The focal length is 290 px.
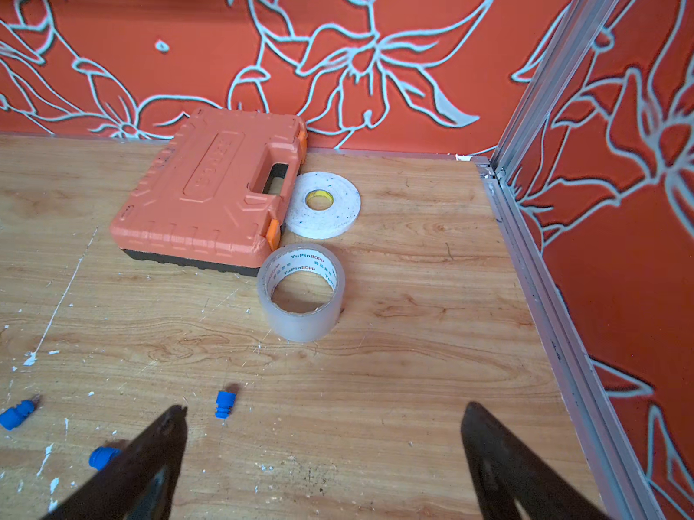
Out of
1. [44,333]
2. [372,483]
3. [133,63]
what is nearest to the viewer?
[372,483]

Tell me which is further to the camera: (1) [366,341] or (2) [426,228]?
(2) [426,228]

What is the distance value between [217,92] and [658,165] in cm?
60.6

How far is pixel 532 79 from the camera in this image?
0.48 metres

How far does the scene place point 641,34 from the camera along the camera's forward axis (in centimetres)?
33.2

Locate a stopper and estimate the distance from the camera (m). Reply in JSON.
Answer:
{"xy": [225, 402], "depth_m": 0.267}

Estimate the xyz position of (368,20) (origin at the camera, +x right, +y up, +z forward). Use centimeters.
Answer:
(3.0, 33.2, 42.9)

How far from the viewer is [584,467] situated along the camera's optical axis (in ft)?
0.92

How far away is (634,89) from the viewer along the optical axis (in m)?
0.34

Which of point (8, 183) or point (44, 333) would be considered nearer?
point (44, 333)

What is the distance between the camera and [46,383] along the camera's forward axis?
27.1 cm

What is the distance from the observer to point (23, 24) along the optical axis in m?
0.41

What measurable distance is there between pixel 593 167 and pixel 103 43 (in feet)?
2.42

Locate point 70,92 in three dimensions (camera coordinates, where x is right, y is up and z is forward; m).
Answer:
(-0.510, 0.288, 0.492)

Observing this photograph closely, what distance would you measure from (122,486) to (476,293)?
14.76 inches

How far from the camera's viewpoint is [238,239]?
1.059ft

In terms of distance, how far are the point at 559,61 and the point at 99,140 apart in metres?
0.76

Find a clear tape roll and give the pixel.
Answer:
(302,292)

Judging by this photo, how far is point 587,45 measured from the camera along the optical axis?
396mm
